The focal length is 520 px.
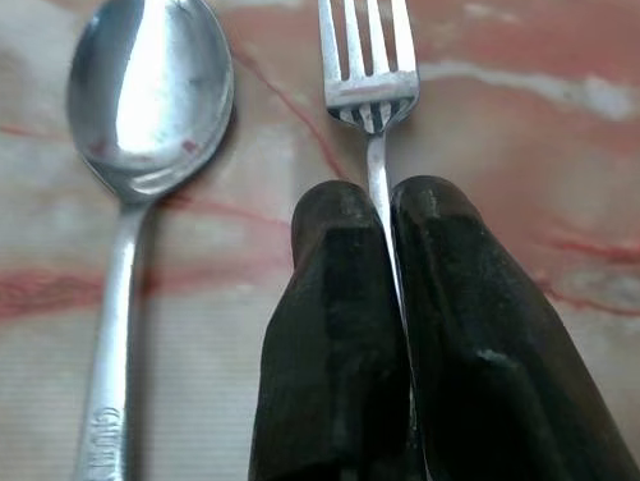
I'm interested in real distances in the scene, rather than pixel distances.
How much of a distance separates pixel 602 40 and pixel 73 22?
0.15 m

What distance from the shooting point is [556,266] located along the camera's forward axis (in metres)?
0.11

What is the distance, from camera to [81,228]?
0.367ft

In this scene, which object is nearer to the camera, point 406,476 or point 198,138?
point 406,476

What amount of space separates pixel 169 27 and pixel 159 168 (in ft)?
0.12

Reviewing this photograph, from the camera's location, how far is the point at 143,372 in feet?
0.32

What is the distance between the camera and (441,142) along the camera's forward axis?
121 millimetres

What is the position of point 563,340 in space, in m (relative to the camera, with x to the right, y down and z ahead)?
(0.031, 0.013, 0.065)

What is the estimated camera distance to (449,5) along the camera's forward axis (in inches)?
5.83

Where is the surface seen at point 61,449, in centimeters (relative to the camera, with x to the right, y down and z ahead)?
(-4.5, 3.6, 9.0)

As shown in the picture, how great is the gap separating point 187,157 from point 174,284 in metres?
0.03

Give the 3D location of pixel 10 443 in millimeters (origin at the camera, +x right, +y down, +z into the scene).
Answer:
(-54, 35, 90)

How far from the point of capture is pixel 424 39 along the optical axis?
0.14 meters

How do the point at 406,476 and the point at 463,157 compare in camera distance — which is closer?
the point at 406,476

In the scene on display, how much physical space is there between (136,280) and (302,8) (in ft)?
0.30

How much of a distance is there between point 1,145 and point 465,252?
115 mm

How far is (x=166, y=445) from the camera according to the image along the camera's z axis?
3.50 inches

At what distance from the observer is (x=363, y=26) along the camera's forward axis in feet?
0.44

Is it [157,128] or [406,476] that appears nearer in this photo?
[406,476]

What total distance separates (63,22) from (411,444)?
5.87 inches

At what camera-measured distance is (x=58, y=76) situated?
0.448 ft
